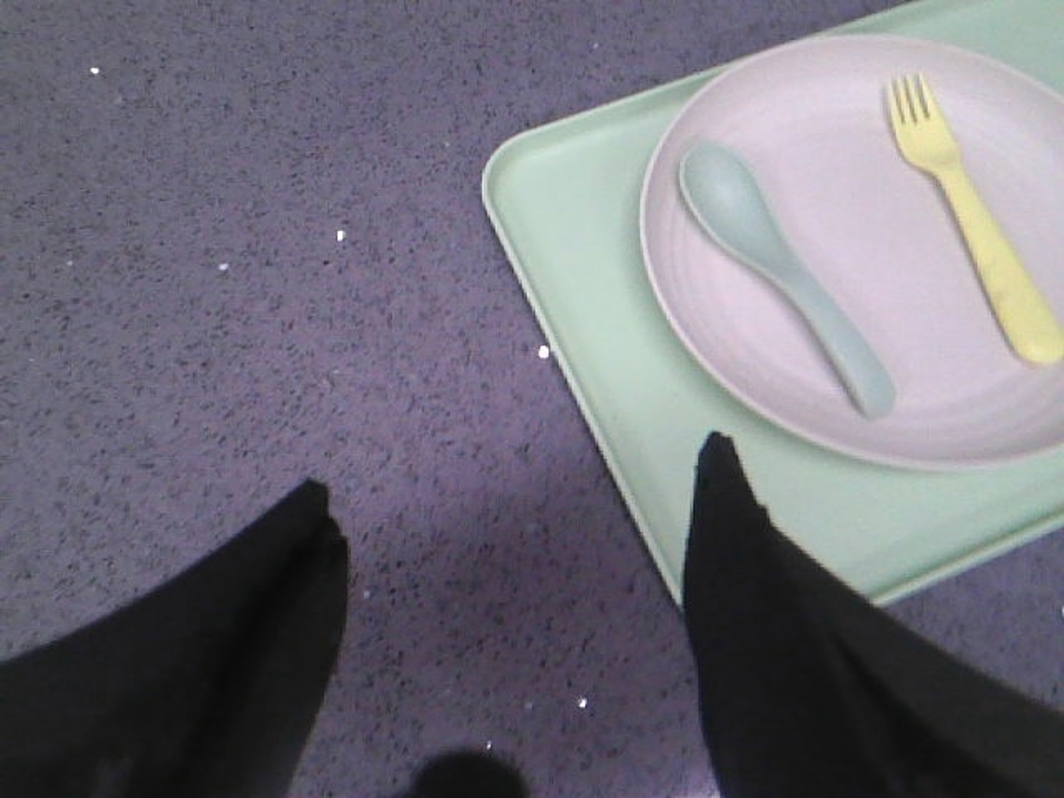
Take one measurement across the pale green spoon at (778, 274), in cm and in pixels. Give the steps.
Actual size ~ 14.4 cm
Edges: (693, 150), (876, 417)
Apparent size = sqrt((876 - 693)**2 + (417 - 150)**2) = 324 px
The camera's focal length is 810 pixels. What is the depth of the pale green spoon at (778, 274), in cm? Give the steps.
Depth = focal length * actual size / apparent size = 810 * 14.4 / 324 = 36.0 cm
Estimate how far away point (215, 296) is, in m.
0.38
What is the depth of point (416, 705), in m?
0.31
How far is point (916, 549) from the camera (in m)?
0.33
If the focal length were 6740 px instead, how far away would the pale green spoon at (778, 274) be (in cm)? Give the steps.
Depth = focal length * actual size / apparent size = 6740 * 14.4 / 324 = 299.6 cm
